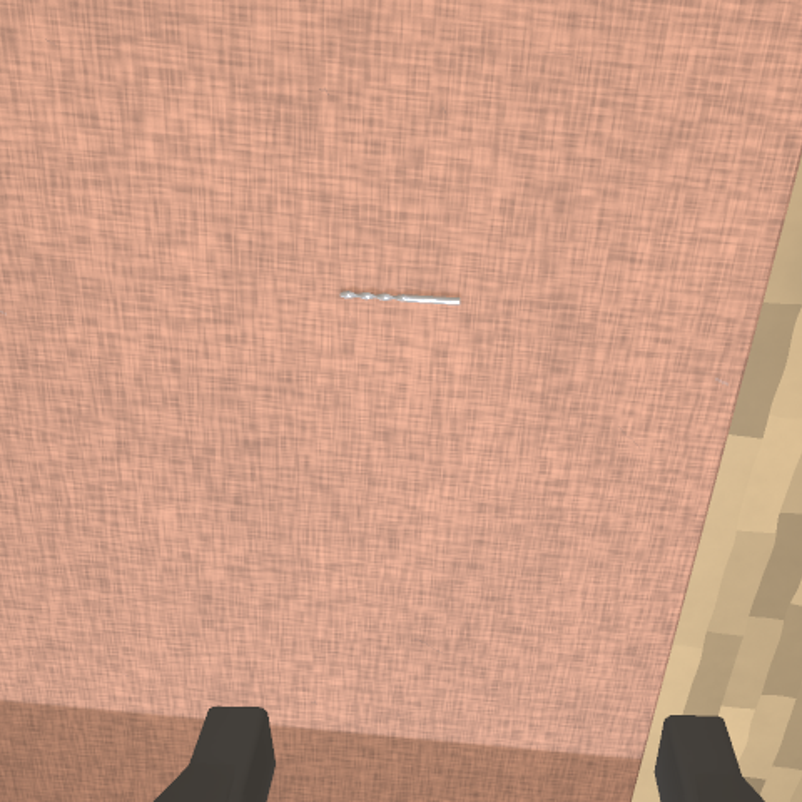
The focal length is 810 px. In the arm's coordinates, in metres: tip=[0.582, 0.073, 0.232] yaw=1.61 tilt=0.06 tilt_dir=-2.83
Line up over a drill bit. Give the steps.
Drill bit: pixel (405, 298)
Going straight down, the gripper lands at: (482, 278)
Gap right in the picture ≈ -0.035 m
Gap up in the picture ≈ -0.009 m
Picture right, in the arm's axes = (cos(yaw), sin(yaw)) = (cos(1.61), sin(1.61)) = (-0.039, 0.999)
Picture up, in the arm's axes = (-sin(yaw), cos(yaw)) = (-0.999, -0.039)
Move = gap right × picture right + gap up × picture up = -0.035 × (-0.039, 0.999) + (-0.009) × (-0.999, -0.039) = (0.010, -0.035) m
Goal = tip + move = (0.582, 0.073) + (0.010, -0.035) = (0.592, 0.038) m
Length of the move = √(0.010² + (-0.035)²) = 0.036 m
Lined up before the move (within 0.02 m)? 0.036 ≥ 0.02, so no
